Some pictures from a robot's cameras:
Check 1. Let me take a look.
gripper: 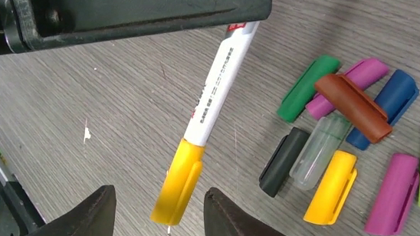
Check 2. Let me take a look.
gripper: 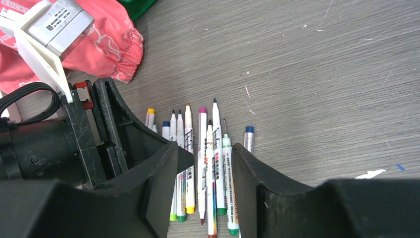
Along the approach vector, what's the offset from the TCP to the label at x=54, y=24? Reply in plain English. About 6.1 cm.
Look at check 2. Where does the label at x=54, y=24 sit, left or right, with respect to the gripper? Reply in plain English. Pretty sure it's left.
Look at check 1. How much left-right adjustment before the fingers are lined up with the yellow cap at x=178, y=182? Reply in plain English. Close to 0.9 cm right.
